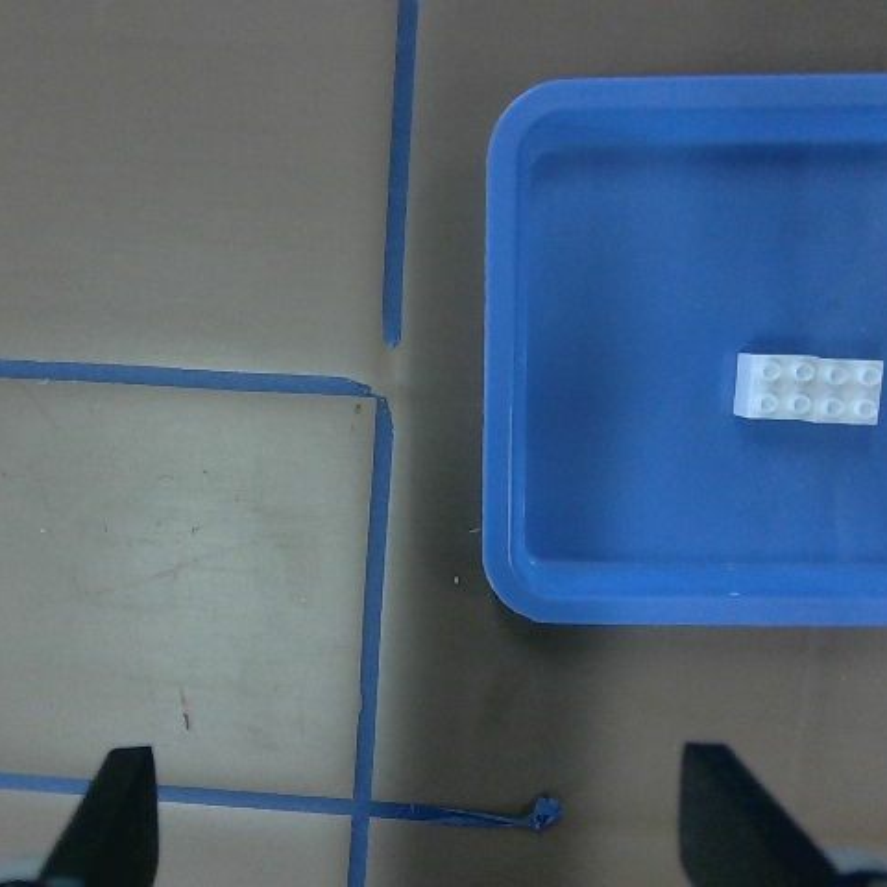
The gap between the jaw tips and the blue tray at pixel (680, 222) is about 36.1 cm.
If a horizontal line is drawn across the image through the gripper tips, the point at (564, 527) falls above it.
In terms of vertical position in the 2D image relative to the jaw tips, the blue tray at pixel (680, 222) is further up.
